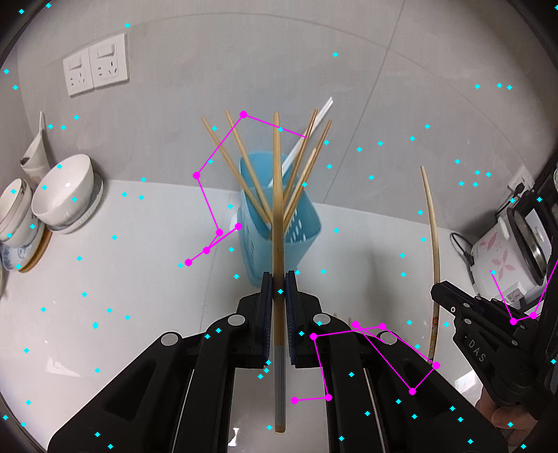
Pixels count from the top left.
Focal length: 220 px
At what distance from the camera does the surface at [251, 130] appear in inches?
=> Seen from the camera, the surface at [251, 130] lies at a depth of 12.4 inches.
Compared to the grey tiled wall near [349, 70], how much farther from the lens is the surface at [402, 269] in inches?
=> The depth gap between the grey tiled wall near [349, 70] and the farther surface at [402, 269] is 6.5 inches.
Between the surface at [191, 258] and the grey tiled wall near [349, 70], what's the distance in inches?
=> The distance separating the surface at [191, 258] and the grey tiled wall near [349, 70] is roughly 14.8 inches.
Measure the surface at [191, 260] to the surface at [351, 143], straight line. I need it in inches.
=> The Euclidean distance from the surface at [191, 260] to the surface at [351, 143] measures 13.0 inches.
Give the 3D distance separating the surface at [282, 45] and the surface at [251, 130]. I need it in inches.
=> Going straight from the surface at [282, 45] to the surface at [251, 130] covers 5.8 inches.
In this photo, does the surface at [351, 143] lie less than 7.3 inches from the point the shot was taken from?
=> no
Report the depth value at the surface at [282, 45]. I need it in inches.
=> The picture puts the surface at [282, 45] at a depth of 8.0 inches.
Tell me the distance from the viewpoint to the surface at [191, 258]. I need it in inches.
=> The range from the camera to the surface at [191, 258] is 13.0 inches.
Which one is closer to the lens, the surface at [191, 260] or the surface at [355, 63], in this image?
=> Between the surface at [191, 260] and the surface at [355, 63], the lens is nearest to the surface at [355, 63].
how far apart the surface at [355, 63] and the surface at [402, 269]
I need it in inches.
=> The straight-line distance between the surface at [355, 63] and the surface at [402, 269] is 15.3 inches.
